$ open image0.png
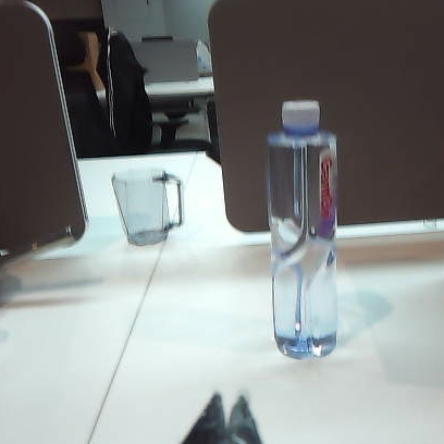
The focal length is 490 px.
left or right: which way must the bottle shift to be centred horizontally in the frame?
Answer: left
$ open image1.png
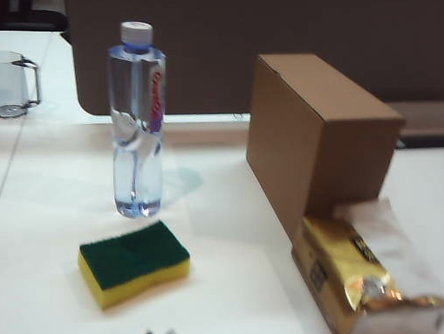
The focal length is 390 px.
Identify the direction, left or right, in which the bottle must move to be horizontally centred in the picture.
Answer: right
